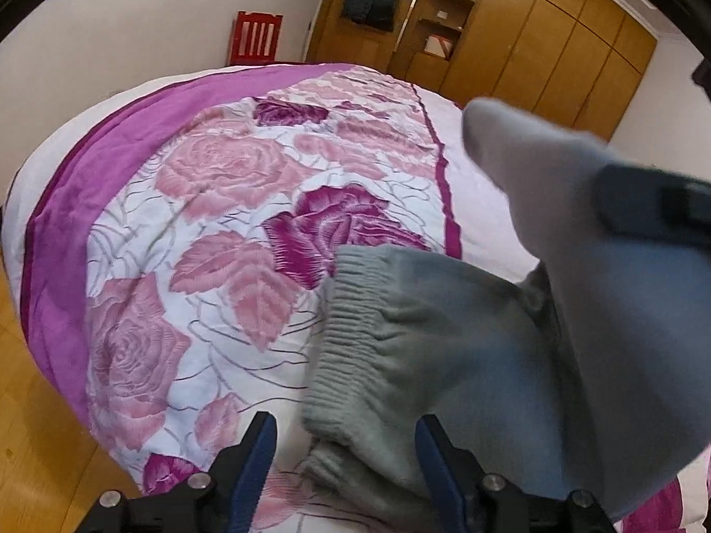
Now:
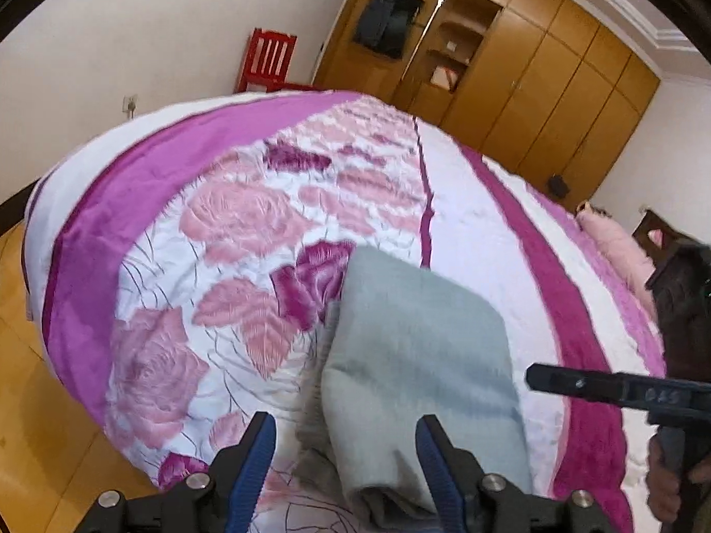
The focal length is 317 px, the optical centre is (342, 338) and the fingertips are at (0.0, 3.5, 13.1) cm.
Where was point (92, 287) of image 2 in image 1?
[66, 269]
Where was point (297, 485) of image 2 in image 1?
[310, 490]
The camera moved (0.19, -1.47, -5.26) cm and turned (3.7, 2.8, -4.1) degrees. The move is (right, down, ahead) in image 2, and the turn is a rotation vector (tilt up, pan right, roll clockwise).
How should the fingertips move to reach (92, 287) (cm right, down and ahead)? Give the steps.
In image 1: (66, 269)
Lens distortion: too large to triangulate
Depth by eye ≈ 22.3 cm
Right of the camera ≈ -23.2 cm
Down from the camera ≈ -4.7 cm
From the fingertips = (right, down, depth) - fingertips = (-23.2, -4.7, 22.3) - (0.0, 3.5, 13.1) = (-23.2, -8.2, 9.2) cm
Between the fingers? no
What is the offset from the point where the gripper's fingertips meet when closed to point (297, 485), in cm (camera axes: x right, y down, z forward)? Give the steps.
In image 1: (310, 490)
Lens distortion: too large to triangulate
Depth by eye ≈ 18.1 cm
Right of the camera ≈ -2.8 cm
Down from the camera ≈ 9.2 cm
From the fingertips = (right, down, depth) - fingertips = (-2.8, 9.2, 18.1) - (0.0, 3.5, 13.1) = (-2.8, 5.7, 5.0) cm
Between the fingers? no
